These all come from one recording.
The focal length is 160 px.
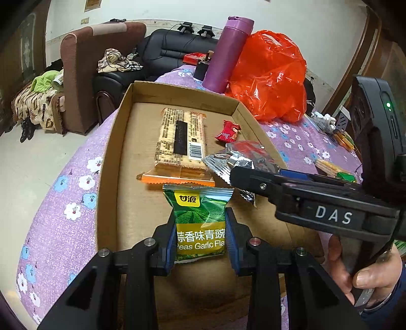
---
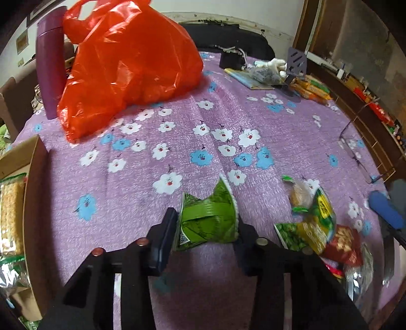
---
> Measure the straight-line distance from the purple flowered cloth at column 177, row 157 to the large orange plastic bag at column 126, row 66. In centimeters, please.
13.7
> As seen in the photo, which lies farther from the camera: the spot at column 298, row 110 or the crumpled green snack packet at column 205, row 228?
spot at column 298, row 110
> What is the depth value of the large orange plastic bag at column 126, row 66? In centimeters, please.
14.6
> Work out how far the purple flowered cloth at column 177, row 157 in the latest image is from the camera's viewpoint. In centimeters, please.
16.1
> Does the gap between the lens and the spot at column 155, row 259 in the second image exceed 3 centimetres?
yes
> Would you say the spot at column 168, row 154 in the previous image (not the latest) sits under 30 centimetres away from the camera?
yes
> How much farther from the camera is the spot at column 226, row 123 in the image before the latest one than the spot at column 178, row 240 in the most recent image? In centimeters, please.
14.0
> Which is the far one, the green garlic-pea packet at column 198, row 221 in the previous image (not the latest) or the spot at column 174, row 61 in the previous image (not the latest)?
spot at column 174, row 61 in the previous image (not the latest)
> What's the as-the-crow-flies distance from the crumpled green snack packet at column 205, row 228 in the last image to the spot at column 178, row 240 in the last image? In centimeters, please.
2.2
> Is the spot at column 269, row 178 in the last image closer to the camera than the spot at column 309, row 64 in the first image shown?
yes
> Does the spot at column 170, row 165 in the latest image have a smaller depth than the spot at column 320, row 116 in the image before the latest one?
yes
